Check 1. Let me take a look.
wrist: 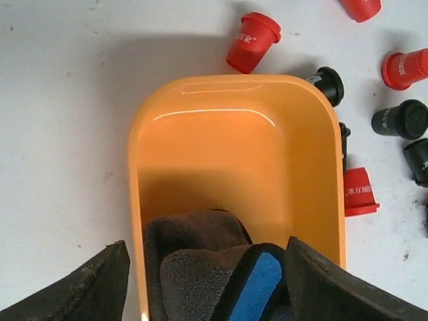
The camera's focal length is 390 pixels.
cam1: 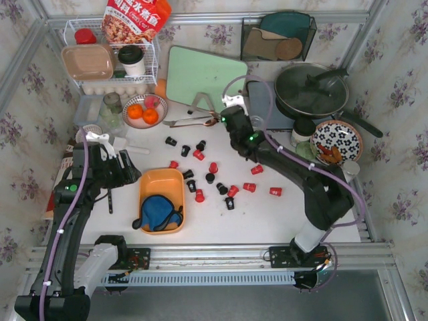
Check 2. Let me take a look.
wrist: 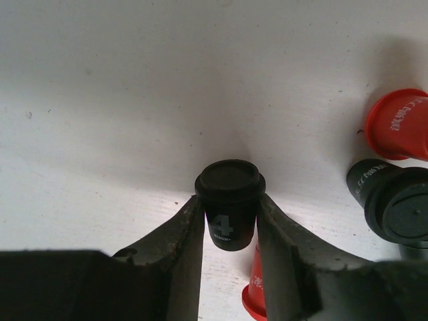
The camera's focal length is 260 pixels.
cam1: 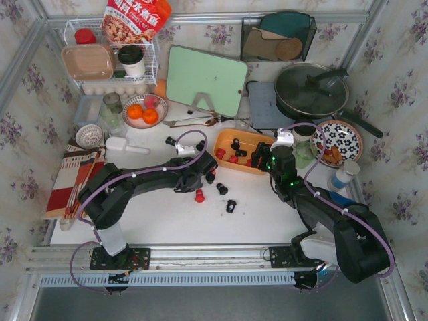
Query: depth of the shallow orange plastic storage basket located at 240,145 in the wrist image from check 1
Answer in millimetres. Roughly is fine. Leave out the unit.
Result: 346
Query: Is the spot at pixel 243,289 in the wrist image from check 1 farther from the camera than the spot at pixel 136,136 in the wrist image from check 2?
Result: Yes.
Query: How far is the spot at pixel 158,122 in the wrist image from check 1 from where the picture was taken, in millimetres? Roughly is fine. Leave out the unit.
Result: 318
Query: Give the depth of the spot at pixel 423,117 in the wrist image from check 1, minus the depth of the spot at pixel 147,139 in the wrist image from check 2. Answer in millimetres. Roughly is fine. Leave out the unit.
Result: 223
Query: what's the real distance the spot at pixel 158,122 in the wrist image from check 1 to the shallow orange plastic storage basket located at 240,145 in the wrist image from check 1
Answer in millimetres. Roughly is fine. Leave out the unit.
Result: 76
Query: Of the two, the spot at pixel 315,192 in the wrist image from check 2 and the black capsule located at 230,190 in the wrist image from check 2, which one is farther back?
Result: spot at pixel 315,192 in the wrist image from check 2
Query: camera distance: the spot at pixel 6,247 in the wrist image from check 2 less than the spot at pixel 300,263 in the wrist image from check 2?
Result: No.
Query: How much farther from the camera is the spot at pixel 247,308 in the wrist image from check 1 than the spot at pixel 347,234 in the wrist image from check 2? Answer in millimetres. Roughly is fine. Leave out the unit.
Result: 137
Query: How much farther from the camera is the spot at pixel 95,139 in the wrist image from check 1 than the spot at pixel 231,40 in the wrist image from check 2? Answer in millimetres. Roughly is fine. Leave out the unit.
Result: 175
